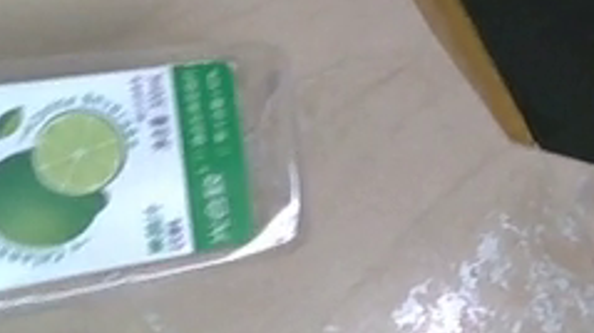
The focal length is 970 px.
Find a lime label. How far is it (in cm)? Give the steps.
Pixel: (16, 187)
Opposite edges: (46, 79), (74, 276)
Span in the image = sqrt((74 - 46)^2 + (276 - 79)^2) = 199 px
Actual span: about 5.2 cm
Distance = focal length * actual span / span in the image = 970 * 5.2 / 199 = 25.3 cm
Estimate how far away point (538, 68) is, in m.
0.15
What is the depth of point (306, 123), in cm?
33.0
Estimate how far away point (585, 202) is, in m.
0.38
